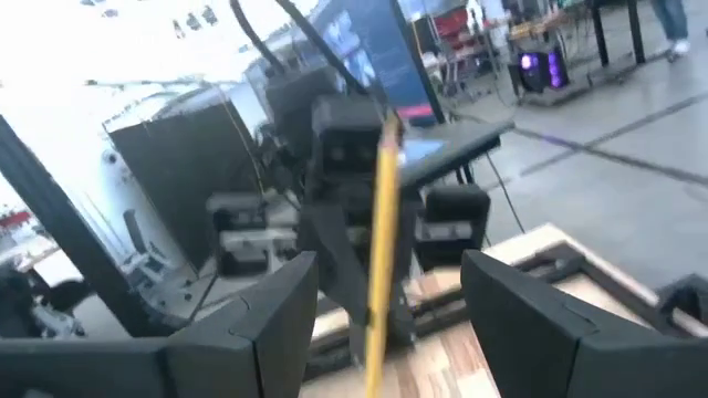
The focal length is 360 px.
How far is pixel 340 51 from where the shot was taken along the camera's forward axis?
1.057m

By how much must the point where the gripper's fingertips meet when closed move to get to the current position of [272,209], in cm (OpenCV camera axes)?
(-6.6, -1.2, 13.5)

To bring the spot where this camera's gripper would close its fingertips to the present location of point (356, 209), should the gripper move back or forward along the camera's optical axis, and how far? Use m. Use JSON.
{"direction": "forward", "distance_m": 0.131}

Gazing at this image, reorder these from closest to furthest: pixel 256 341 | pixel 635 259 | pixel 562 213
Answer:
pixel 256 341
pixel 635 259
pixel 562 213

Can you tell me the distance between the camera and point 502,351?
0.082 meters

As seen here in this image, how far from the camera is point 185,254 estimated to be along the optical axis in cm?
400.7

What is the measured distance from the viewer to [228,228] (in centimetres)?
23.0

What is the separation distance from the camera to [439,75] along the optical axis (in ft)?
18.635

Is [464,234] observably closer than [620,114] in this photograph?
Yes

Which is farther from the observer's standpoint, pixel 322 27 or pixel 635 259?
pixel 635 259

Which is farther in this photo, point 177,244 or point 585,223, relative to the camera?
point 177,244

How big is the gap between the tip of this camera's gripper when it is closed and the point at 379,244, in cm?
4.9

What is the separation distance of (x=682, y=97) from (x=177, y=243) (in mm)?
5030

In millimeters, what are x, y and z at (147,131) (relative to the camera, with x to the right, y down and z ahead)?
(-2232, -747, 3839)

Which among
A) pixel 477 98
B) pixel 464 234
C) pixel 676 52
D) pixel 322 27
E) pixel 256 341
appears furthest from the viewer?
pixel 477 98

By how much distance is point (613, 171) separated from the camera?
246.5cm

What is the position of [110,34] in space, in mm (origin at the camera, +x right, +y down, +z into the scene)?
(-2593, -1754, 3760)

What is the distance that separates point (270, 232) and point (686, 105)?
3.890 m

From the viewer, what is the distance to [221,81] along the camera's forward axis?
14.561 ft

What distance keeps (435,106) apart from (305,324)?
32.67 inches

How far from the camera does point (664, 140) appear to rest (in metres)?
2.555

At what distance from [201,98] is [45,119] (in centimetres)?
151.1

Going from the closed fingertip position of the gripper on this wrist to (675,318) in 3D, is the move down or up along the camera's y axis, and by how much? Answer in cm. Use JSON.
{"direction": "down", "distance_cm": 13.4}

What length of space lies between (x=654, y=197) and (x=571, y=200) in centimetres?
43.0

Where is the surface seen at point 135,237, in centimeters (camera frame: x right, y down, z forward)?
(-219.2, 36.7, 356.0)

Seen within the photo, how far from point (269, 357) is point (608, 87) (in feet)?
16.602

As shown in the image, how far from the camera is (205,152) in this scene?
13.937ft
